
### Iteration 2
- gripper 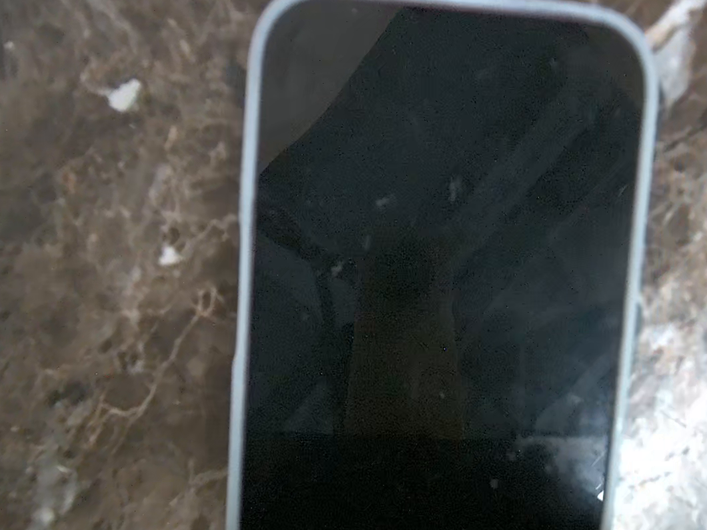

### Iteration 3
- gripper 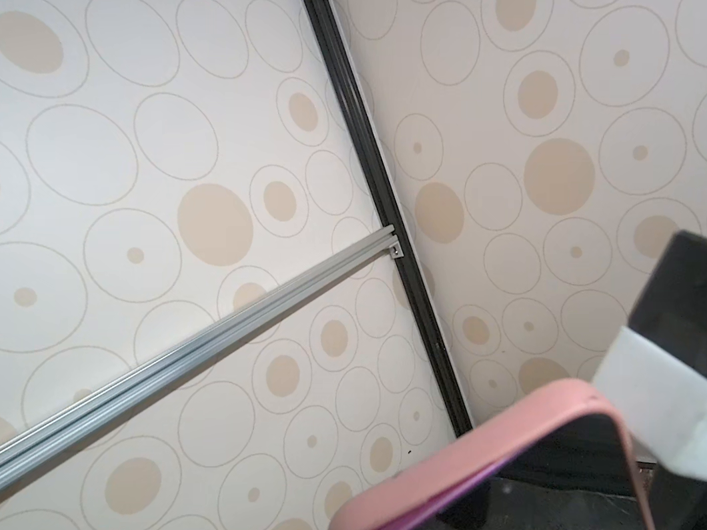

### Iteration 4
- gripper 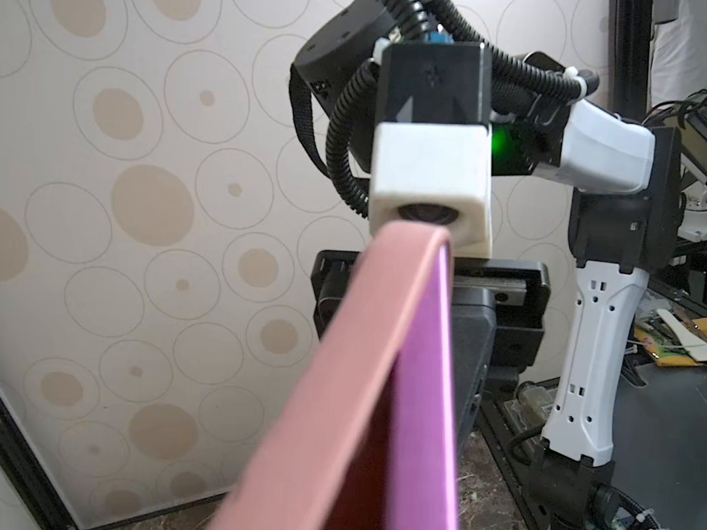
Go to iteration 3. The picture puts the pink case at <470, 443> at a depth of 9.3 centimeters.
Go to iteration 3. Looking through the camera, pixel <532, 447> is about 8.9 centimeters away.
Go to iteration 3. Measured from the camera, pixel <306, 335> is 72.2 centimeters away.
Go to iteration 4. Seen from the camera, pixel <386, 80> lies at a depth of 12.5 centimeters.
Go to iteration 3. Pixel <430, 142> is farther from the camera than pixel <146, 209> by 17.8 centimeters.
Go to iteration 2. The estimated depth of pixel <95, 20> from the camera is 10.3 centimeters.
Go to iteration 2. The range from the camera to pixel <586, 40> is 8.4 centimeters.
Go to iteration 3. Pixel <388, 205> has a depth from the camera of 84.9 centimeters.
